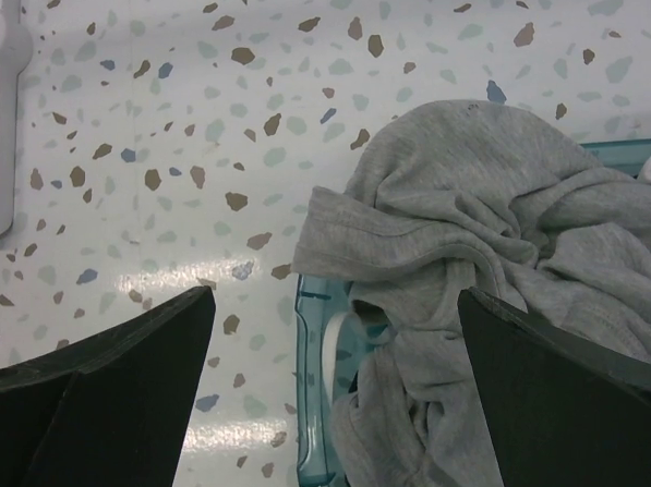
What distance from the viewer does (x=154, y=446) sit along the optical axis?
104mm

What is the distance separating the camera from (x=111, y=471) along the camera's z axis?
0.085 m

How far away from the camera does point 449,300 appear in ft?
0.678

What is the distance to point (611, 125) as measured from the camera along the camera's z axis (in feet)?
1.005

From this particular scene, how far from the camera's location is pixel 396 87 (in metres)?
0.340

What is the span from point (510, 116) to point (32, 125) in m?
0.404

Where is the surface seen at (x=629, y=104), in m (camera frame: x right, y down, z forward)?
(0.224, -0.103, 0.307)

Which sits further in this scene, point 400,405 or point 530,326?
point 400,405

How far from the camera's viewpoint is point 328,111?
1.137 feet

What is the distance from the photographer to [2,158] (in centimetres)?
37.7

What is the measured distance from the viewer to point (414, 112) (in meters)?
0.219

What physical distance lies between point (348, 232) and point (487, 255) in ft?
0.217

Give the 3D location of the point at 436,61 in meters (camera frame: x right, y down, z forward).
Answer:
(0.088, -0.145, 0.337)

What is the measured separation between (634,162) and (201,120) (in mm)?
311

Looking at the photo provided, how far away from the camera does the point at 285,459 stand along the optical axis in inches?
12.16

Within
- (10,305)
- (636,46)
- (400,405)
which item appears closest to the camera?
(400,405)

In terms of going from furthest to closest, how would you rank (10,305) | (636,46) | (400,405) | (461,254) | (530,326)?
1. (10,305)
2. (636,46)
3. (400,405)
4. (461,254)
5. (530,326)

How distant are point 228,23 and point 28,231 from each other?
0.251m

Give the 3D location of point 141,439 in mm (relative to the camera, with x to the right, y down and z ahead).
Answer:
(-42, 45, 98)

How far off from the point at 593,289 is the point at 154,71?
1.230ft

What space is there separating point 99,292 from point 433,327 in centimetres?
27.9

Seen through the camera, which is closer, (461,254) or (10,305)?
(461,254)

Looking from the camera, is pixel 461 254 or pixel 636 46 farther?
pixel 636 46
